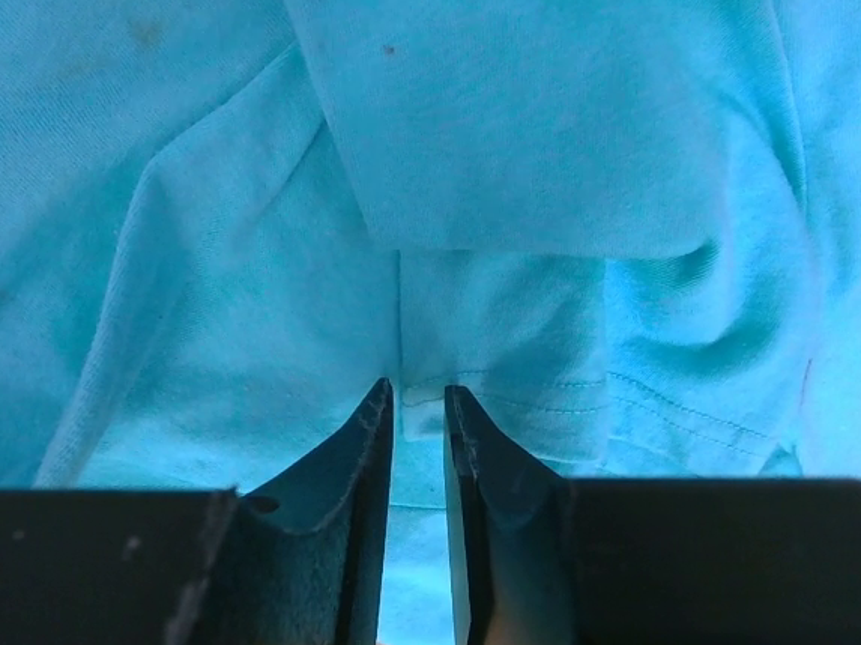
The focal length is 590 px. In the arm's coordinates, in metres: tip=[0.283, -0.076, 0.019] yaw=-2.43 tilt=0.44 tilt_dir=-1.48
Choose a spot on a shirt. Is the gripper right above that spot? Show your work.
Shirt: pixel (553, 142)
Where the gripper would land: (419, 393)
Offset right in the picture ≈ 0.024 m
Offset up in the picture ≈ 0.064 m
Picture right, in the arm's axes = (cos(yaw), sin(yaw)) = (cos(-2.43), sin(-2.43)) = (-0.757, -0.653)
Picture up, in the arm's axes = (-sin(yaw), cos(yaw)) = (0.653, -0.757)
Move = offset right * picture right + offset up * picture up = 0.024 * (-0.757, -0.653) + 0.064 * (0.653, -0.757) = (0.024, -0.064) m
New position = tip + move = (0.283, -0.076) + (0.024, -0.064) = (0.307, -0.140) m
Distance to move = sqrt(0.024^2 + (-0.064)^2) = 0.068 m
Lined up (within 0.02 m)? 0.068 >= 0.02, so no
